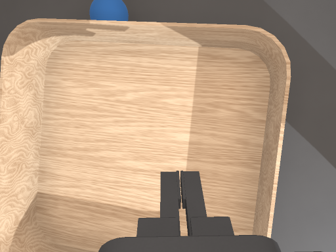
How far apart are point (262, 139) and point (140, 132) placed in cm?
13.0

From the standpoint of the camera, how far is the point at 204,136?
0.883 feet

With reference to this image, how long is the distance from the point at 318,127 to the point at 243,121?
0.073 m

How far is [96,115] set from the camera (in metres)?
0.291

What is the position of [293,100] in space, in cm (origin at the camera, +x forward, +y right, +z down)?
(25.4, 12.7, -2.6)

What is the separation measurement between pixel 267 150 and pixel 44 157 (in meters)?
0.254

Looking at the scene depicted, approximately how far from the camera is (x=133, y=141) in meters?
0.284

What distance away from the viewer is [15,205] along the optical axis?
10.91 inches

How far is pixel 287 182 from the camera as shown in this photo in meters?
0.258

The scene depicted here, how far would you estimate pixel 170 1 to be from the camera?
10.74 inches

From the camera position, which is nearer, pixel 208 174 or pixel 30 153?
pixel 208 174

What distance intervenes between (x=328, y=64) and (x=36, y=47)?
30.3cm

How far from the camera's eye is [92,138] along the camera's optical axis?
0.962 feet

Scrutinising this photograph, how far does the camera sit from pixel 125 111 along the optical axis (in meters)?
0.284

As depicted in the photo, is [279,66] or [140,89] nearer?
[279,66]

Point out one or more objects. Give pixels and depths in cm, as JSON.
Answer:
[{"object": "bin", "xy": [134, 126], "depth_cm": 28.3}, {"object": "ball", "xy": [108, 10], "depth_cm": 24.6}]

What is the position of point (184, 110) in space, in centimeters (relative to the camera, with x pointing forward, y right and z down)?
(27.2, 1.7, -1.7)

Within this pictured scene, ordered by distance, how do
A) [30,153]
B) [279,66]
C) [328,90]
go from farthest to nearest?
[30,153] > [328,90] > [279,66]
